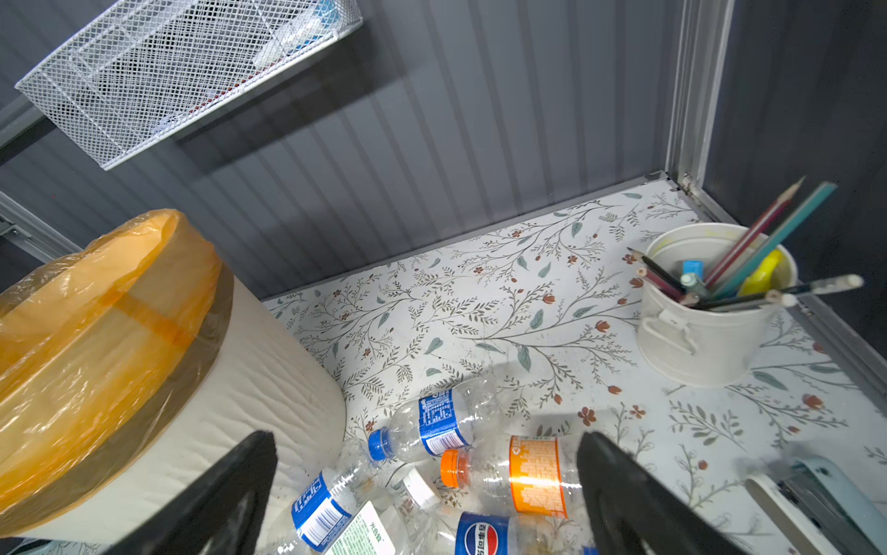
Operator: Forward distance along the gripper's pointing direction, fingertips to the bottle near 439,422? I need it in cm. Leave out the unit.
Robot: 16
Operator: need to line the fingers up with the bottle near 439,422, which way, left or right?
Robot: right
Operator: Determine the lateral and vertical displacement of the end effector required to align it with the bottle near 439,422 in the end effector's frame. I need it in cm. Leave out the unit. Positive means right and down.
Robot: 1, 19
